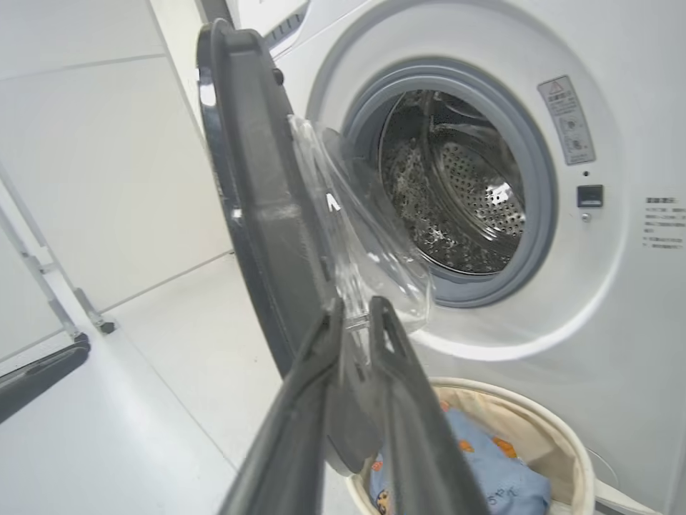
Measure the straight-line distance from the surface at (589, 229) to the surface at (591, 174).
The distance is about 58 mm.

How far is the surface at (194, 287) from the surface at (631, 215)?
Just about 2097 mm.

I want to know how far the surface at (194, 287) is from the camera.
Roughly 2062 mm from the viewpoint.

